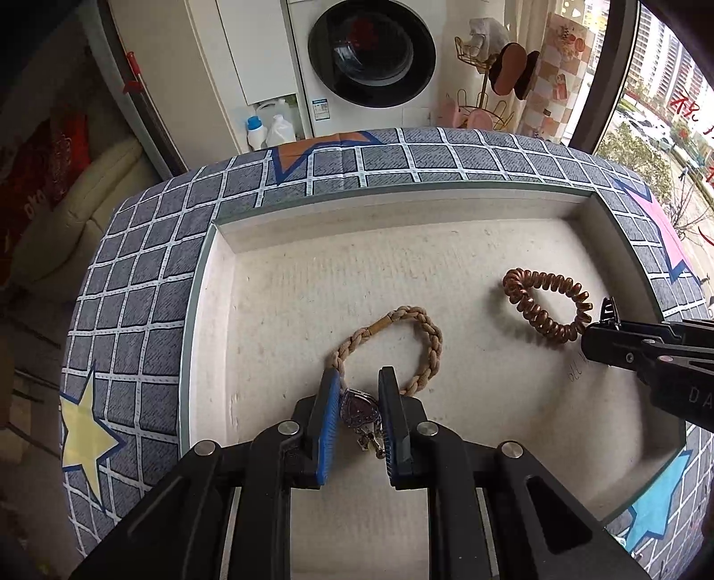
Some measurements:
Pixel (469,85) and pixel (487,322) differ in depth, and the closer of them is pixel (487,322).
Pixel (247,263) lies at roughly 17.3 cm from the camera.
From where the picture was taken, pixel (264,391) is about 13.5 cm away.
Looking through the camera, pixel (204,123) is about 66.8 cm away.
Measured in 3D, the distance from pixel (469,85) to pixel (429,393) is 134.0 cm.
Looking at pixel (429,393) and pixel (313,159), the camera sits closer to pixel (429,393).
